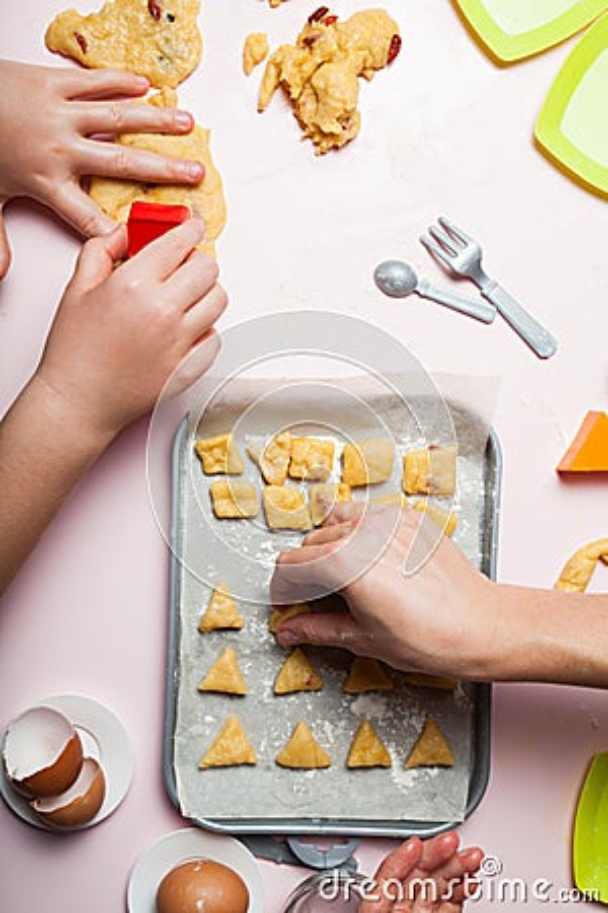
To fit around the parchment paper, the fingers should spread 0.16 metres.
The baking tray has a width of 0.23 metres.
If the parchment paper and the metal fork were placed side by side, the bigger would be the parchment paper.
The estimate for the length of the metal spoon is 0.08 metres.
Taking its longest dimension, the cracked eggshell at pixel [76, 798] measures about 0.04 metres.
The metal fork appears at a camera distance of 1.34 metres.
